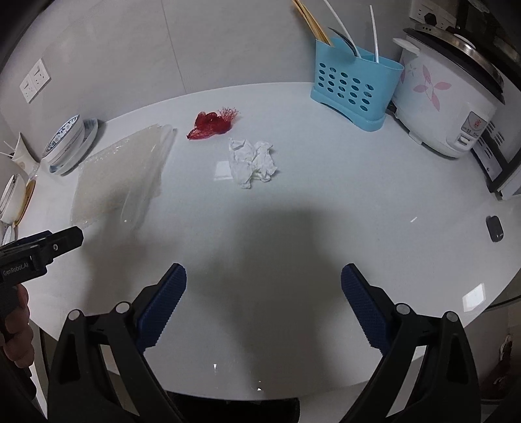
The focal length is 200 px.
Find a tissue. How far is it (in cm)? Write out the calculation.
Pixel: (250, 162)
Endpoints: (229, 165), (271, 157)
Size in pixels = √((271 - 229)² + (165 - 157)²) = 43 px
True size ≈ 5.6 cm
Distance = focal length · true size / size in pixels = 200 · 5.6 / 43 = 26.0 cm
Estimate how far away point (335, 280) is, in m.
0.197
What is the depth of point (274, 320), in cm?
18.2
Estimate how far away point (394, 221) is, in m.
0.226
